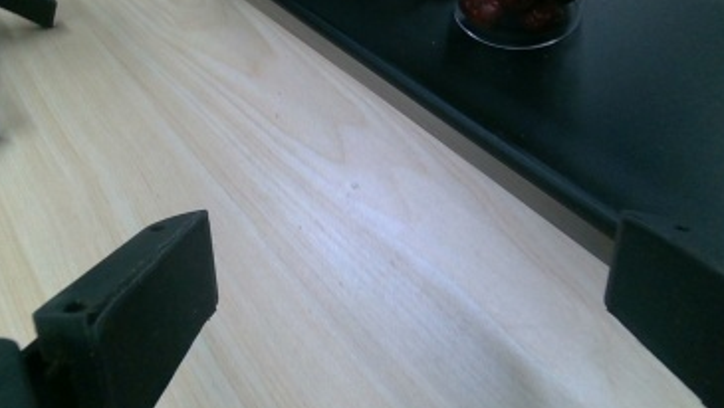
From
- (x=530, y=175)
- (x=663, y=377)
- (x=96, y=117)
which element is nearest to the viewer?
(x=663, y=377)

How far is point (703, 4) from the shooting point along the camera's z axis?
21.8 cm

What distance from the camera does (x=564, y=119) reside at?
0.189m

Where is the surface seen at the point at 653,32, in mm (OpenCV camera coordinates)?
(147, -87, 212)

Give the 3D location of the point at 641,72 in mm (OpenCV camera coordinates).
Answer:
(133, -63, 199)

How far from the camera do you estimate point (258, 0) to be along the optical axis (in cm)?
27.7

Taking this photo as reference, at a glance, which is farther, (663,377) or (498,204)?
(498,204)

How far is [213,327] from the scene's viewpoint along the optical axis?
0.163 metres

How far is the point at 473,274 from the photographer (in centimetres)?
16.2

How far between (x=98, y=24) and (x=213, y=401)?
261mm

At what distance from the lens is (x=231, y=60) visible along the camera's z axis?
0.247 m

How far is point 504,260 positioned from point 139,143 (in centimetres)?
18.4

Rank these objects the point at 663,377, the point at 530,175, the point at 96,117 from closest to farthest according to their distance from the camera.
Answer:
1. the point at 663,377
2. the point at 530,175
3. the point at 96,117

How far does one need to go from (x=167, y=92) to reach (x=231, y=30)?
5.7 centimetres

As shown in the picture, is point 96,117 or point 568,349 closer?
point 568,349

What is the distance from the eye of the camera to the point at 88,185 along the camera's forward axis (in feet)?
0.686

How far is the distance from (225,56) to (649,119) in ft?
0.725

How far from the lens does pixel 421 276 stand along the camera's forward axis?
16.4 cm

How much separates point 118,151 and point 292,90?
0.093 m

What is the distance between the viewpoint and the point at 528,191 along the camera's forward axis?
0.588ft

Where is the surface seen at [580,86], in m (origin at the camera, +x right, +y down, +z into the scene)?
(0.102, -0.055, 0.198)

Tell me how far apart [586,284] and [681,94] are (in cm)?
10.8

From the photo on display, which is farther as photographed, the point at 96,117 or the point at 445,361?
the point at 96,117
